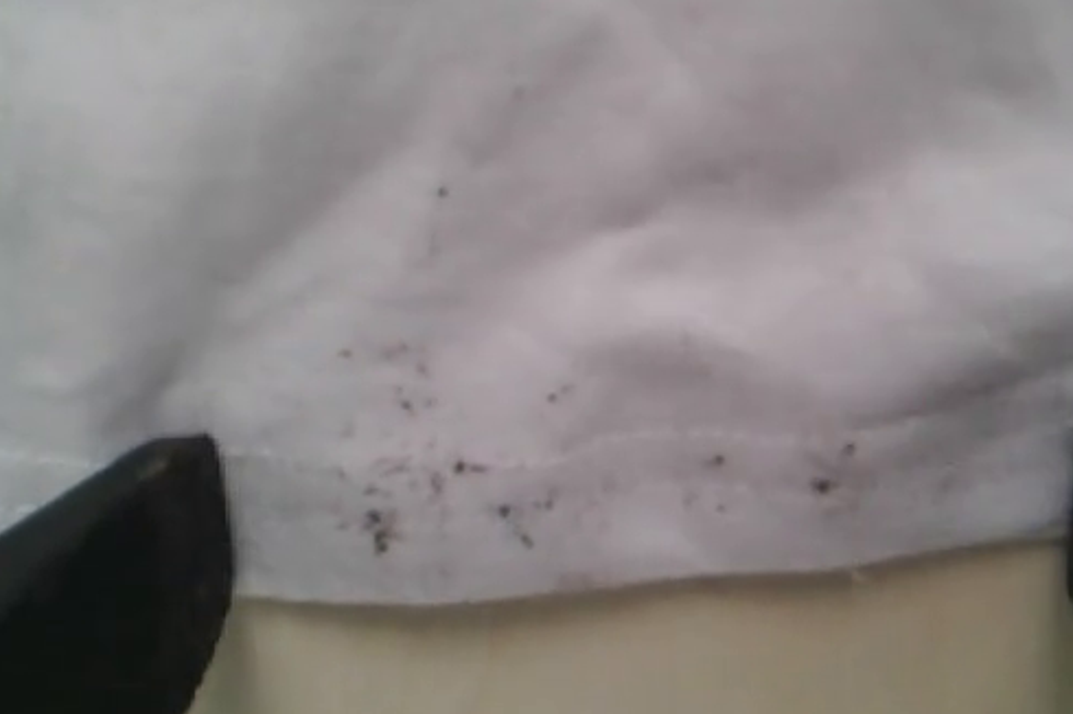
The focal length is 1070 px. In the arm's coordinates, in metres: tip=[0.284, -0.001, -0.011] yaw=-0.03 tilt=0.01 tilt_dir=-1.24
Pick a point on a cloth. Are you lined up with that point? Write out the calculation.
Cloth: at (620, 160)
Spot straight below the gripper: (652, 507)
Error right in the image ≈ -0.003 m
Error up in the image ≈ 0.038 m
Image right, in the arm's axes = (cos(yaw), sin(yaw)) = (cos(-0.03), sin(-0.03)) = (1.000, -0.030)
Image up, in the arm's axes = (-sin(yaw), cos(yaw)) = (0.030, 1.000)
Move = error right × image right + error up × image up = -0.003 × (1.000, -0.030) + 0.038 × (0.030, 1.000) = (-0.002, 0.038) m
Target = tip + move = (0.284, -0.001) + (-0.002, 0.038) = (0.282, 0.037) m
Length of the move = √((-0.002)² + 0.038²) = 0.038 m
Lined up (within 0.02 m)? 0.038 ≥ 0.02, so no
